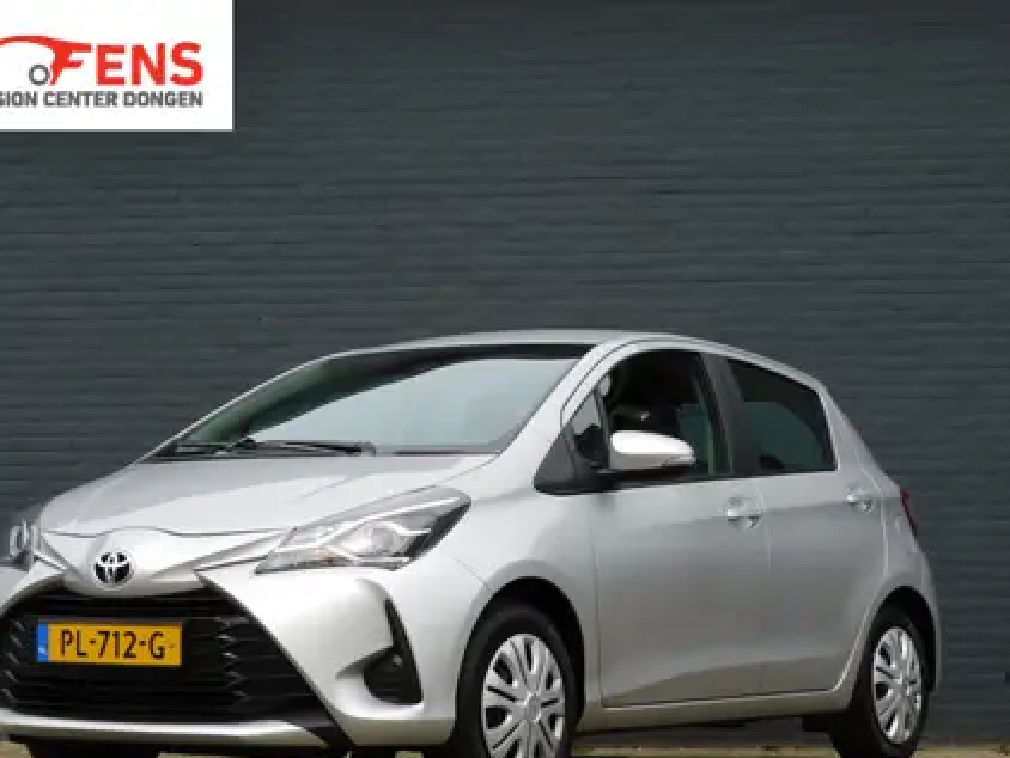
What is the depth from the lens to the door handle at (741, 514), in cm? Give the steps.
Edges: (724, 512), (763, 512)
Physical span across the view ≈ 12.3 cm
Span in the image = 763 - 724 = 39 px
Focal length ≈ 2660 px
Distance = focal length × physical span / span in the image = 2660 × 12.3 / 39 = 838.9 cm
